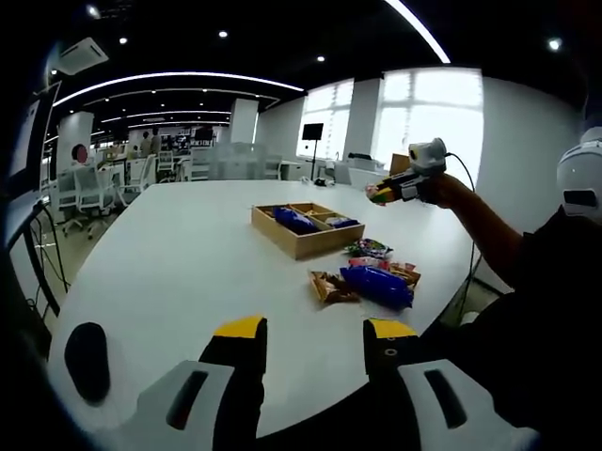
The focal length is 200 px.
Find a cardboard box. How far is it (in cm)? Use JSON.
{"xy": [299, 246], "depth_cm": 35.5}
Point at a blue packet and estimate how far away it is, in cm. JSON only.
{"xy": [374, 284], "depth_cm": 26.2}
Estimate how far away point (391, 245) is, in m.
0.49
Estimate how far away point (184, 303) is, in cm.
20.3
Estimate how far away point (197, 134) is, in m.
4.72
